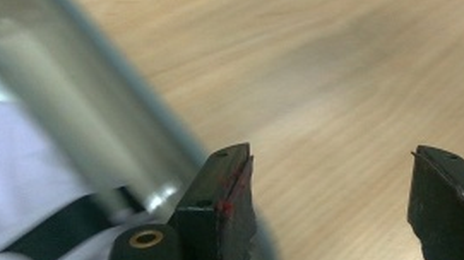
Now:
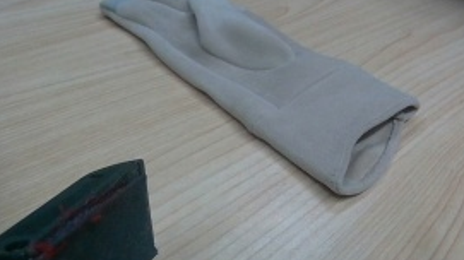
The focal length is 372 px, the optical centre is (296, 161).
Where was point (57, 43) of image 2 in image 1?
out of view
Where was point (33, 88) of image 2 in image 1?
[198, 55]
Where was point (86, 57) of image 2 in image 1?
[228, 20]
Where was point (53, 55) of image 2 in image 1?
[200, 15]
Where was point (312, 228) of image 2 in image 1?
hidden
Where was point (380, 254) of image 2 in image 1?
hidden
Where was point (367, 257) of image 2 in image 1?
hidden
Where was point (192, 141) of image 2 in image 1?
[330, 124]
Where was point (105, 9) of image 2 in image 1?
out of view
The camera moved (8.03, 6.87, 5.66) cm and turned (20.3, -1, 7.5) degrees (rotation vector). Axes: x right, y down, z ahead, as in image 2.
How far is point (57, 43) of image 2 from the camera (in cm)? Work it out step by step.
Same point in image 1: out of view, so can't triangulate
Depth ≈ 23.9 cm
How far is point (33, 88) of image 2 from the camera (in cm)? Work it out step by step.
Same point in image 1: (198, 55)
Lens distortion: small
Without the rotation = (198, 55) rotated by (-20.3, 1, -7.5) degrees = (204, 202)
Parallax in x = 204 - 33 = 171 px
Pixels from centre = 204 - 296 = -92 px
Depth = (focal length · move right - pixels from centre · move ahead) / parallax = (372 · 8.03 - (-92) · 5.66) / 171 = (2987.16 - (-520.72)) / 171 = 3507.88 / 171 = 20.5 cm
